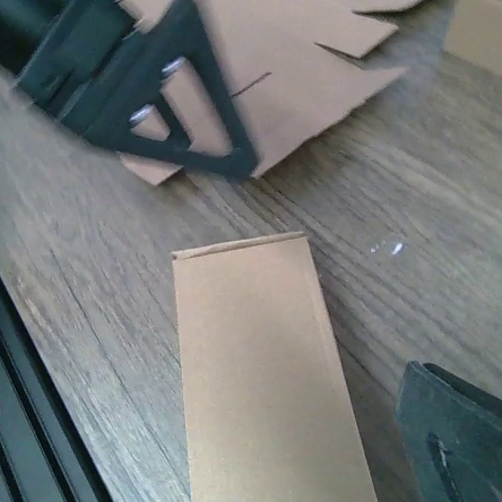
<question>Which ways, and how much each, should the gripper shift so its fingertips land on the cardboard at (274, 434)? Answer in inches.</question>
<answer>Right: 1.6 inches / down: 4.8 inches / forward: 3.6 inches.</answer>
